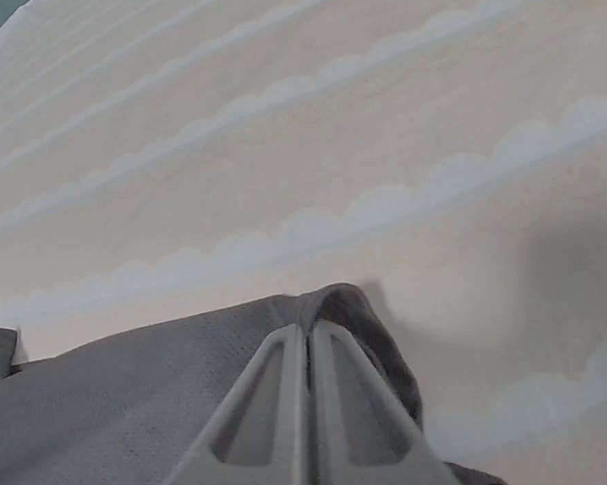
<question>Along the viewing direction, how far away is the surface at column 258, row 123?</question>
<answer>about 166 mm</answer>
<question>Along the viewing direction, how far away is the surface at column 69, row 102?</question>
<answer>about 276 mm</answer>
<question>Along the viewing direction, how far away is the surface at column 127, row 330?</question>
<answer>about 153 mm</answer>
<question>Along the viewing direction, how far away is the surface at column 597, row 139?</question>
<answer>about 102 mm</answer>
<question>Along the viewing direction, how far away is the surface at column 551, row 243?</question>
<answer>about 101 mm</answer>
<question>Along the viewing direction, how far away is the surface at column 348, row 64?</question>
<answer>about 158 mm</answer>
